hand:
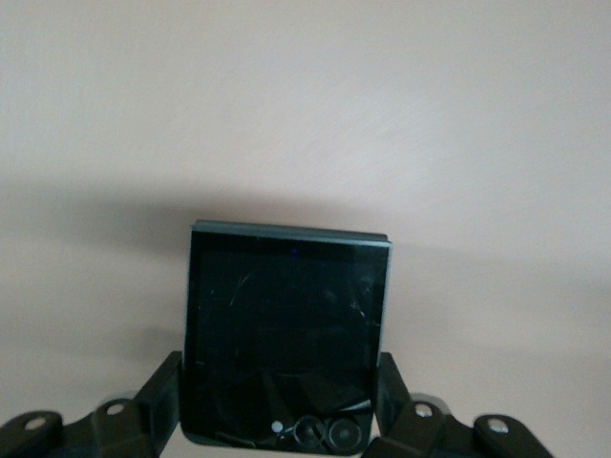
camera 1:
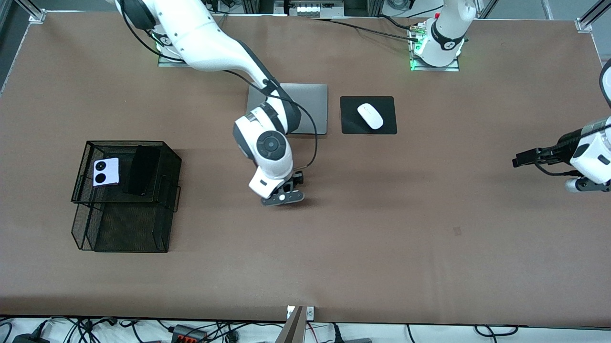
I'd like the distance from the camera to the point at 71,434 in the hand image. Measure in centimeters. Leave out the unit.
10.5
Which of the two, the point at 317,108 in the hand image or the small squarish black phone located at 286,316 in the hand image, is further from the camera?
point at 317,108 in the hand image
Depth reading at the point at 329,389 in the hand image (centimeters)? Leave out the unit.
13.5
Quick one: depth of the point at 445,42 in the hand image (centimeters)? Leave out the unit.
18.7
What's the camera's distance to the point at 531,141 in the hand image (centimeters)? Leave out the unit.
19.5
